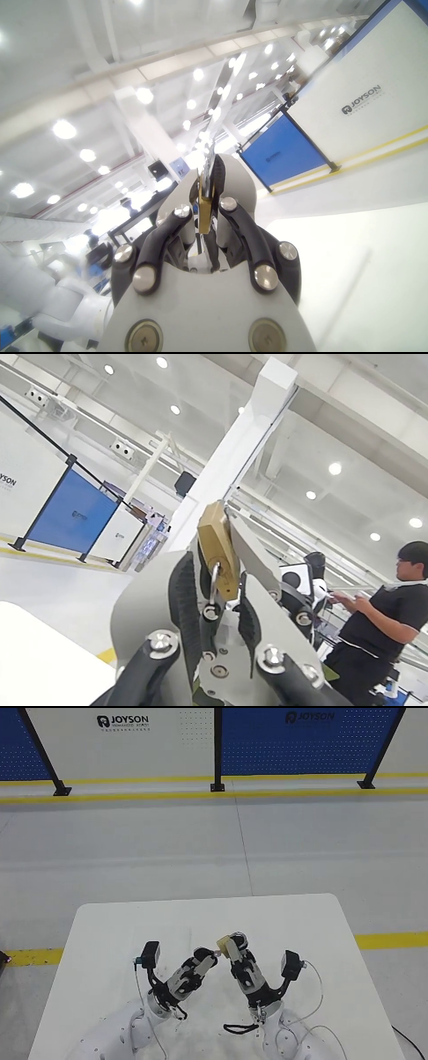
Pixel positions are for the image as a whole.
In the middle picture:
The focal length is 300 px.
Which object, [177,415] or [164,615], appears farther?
[177,415]

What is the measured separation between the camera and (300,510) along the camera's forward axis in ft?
23.350

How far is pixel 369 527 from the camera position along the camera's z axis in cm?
660.5

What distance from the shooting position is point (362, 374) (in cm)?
534.3

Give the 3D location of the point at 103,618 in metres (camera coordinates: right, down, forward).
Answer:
(-1.142, 0.916, 3.074)

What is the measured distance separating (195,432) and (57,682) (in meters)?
7.388

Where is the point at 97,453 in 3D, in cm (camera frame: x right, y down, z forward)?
(-263.2, -171.6, 734.7)

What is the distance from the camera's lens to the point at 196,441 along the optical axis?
24.413 feet

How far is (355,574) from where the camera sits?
6608mm

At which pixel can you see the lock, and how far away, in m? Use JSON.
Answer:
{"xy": [218, 549], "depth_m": 0.142}

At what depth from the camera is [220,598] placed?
0.148 m

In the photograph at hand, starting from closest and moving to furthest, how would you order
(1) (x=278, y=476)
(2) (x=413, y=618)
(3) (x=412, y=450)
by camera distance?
(2) (x=413, y=618) → (3) (x=412, y=450) → (1) (x=278, y=476)

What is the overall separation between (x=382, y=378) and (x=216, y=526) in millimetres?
6434

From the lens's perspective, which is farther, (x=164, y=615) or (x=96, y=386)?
(x=96, y=386)

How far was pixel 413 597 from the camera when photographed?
1.473 metres

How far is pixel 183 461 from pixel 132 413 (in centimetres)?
163.4

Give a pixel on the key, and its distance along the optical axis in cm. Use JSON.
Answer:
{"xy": [214, 579], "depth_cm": 14.7}

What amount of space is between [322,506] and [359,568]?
1.635m

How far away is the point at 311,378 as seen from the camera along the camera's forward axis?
5.367 metres
